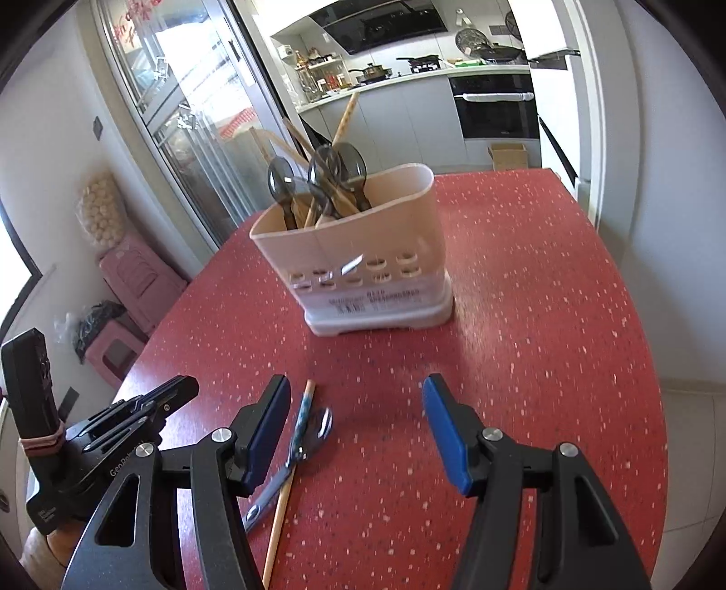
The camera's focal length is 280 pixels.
The surface at x=393, y=169 is how far from the camera? Approx. 0.222 m
is the surface at x=391, y=118 nearer to camera compared to the surface at x=127, y=241
Answer yes or no. No
How far from the camera would you say the surface at x=165, y=431 is? Approx. 0.270 m
Kindly provide the distance between the surface at x=393, y=169 and the surface at x=426, y=95. Approx. 1.736 m
